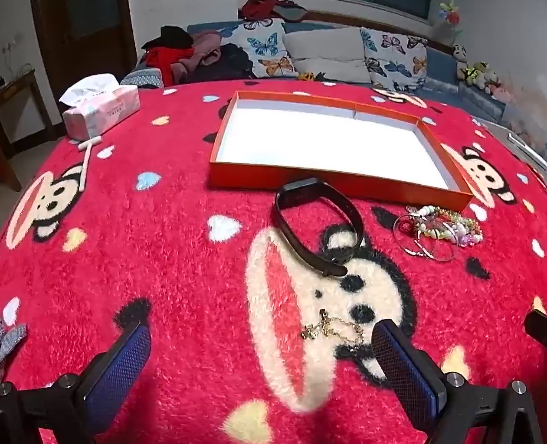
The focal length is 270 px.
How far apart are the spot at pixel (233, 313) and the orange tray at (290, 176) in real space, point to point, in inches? 5.5 inches
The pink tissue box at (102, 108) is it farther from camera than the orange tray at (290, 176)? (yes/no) Yes
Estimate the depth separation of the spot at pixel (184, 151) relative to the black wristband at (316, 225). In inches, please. 3.0 inches
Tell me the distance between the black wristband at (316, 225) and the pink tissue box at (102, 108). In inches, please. 14.9 inches
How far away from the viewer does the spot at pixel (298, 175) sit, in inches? 10.0 inches
